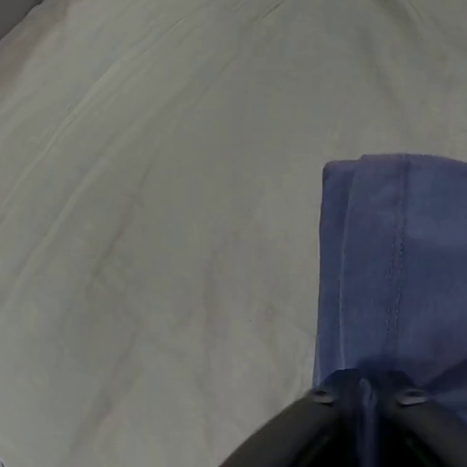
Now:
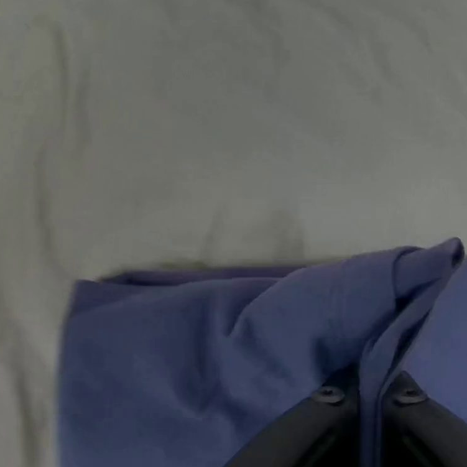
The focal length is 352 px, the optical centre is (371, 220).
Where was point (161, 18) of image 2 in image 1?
out of view
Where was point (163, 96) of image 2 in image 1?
out of view
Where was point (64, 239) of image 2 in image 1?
out of view
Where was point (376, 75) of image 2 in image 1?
out of view
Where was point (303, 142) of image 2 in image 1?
out of view
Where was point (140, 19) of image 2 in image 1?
out of view
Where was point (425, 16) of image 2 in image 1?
out of view
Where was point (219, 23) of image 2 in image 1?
out of view
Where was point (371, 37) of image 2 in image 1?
out of view
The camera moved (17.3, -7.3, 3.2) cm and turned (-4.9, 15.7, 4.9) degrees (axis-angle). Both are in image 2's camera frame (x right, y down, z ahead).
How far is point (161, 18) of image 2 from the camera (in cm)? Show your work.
In image 1: out of view, so can't triangulate
Depth by eye ≈ 23.4 cm
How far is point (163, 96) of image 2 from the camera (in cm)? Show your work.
In image 1: out of view, so can't triangulate
Depth by eye ≈ 20.3 cm
